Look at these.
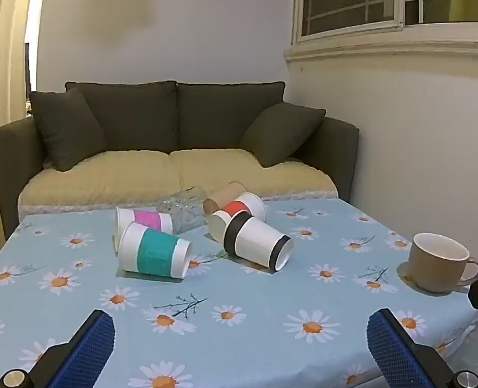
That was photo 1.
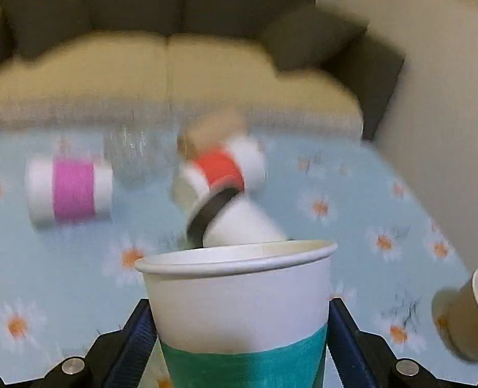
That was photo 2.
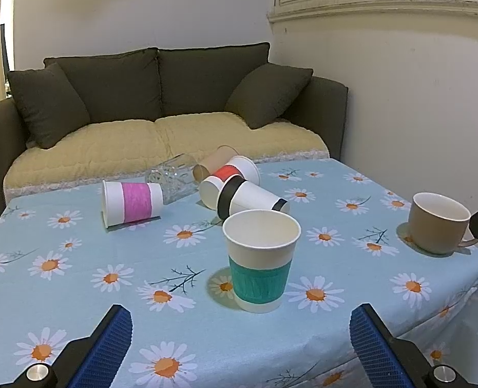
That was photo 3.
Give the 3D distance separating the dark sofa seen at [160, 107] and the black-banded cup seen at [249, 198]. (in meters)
About 1.104 m, straight-line.

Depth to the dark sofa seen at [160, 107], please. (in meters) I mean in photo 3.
The dark sofa seen at [160, 107] sits about 1.402 m away.

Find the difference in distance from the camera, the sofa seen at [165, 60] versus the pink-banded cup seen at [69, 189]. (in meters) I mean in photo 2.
The sofa seen at [165, 60] sits 0.596 m further back.

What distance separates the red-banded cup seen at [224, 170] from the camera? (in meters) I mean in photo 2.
Estimated at 0.336 m.

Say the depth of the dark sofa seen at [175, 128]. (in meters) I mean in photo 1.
Around 1.465 m.

